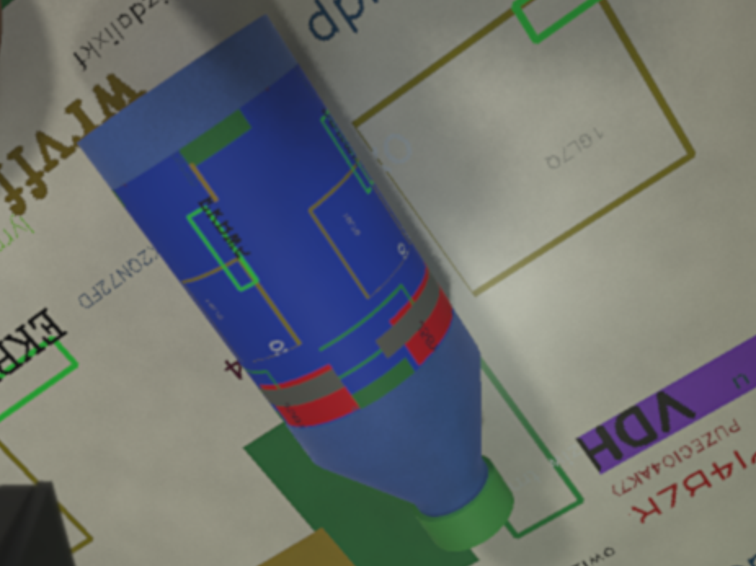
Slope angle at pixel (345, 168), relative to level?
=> 66°
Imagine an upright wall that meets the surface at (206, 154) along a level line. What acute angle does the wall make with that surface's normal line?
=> 6°
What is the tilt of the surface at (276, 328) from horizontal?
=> 16°
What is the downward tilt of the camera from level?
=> 70°
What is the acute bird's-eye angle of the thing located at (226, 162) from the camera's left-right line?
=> 58°
